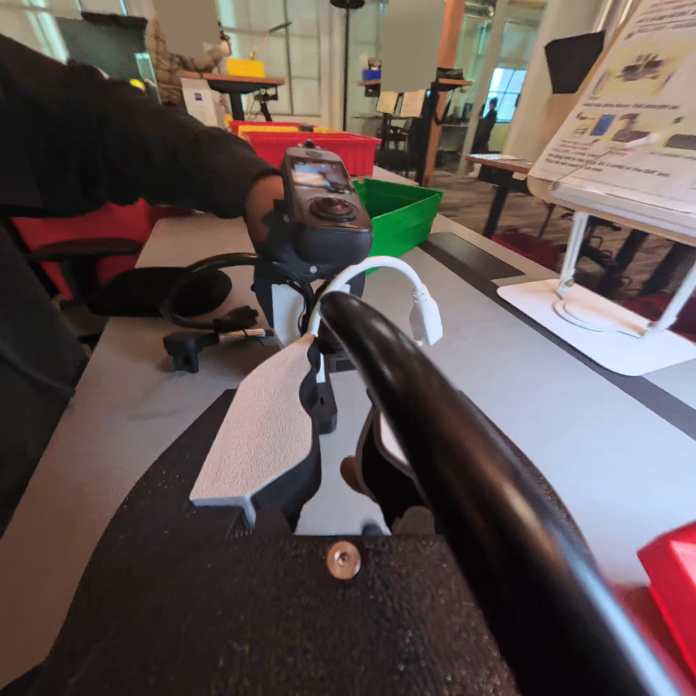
Give the 3D distance separating point (605, 27) and point (518, 492).
(A) 3.354 m
(B) 6.124 m
(B) 6.124 m
Give the 3D distance separating point (421, 181) and point (259, 384).
(A) 3.710 m
(B) 2.617 m
(C) 5.261 m
(A) 3.710 m
Give the 3D distance separating point (141, 401) and point (198, 250).
(A) 1.227 m
(B) 2.135 m
(C) 0.405 m
(D) 0.705 m
(C) 0.405 m
Distance of point (141, 401) from the lens?
(A) 0.190 m
(B) 0.125 m
(C) 0.291 m
(C) 0.291 m
Can you tell how much farther the camera is from point (605, 27) than from point (389, 690)?
(A) 3.525 m
(B) 6.906 m
(A) 3.525 m
Quick one: depth of point (198, 250)?
(A) 0.593 m
(B) 0.404 m
(A) 0.593 m
Report the depth value at point (518, 492).
(A) 0.161 m
(B) 0.028 m
(C) 0.051 m
(D) 0.090 m
(C) 0.051 m
